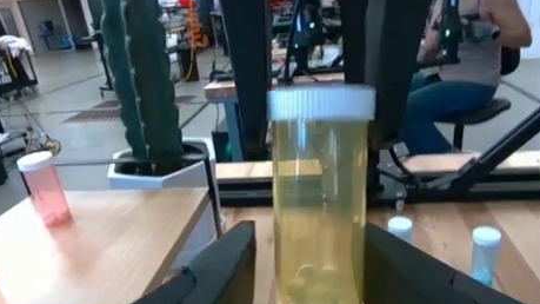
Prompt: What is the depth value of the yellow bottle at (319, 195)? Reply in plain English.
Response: Looks like 3.6 inches.

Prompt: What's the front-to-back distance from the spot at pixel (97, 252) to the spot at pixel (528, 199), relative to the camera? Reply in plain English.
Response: 10.3 inches, approximately.

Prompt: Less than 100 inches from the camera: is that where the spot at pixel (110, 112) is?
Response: no

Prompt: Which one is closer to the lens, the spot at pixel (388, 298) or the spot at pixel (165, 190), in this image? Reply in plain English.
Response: The spot at pixel (388, 298).

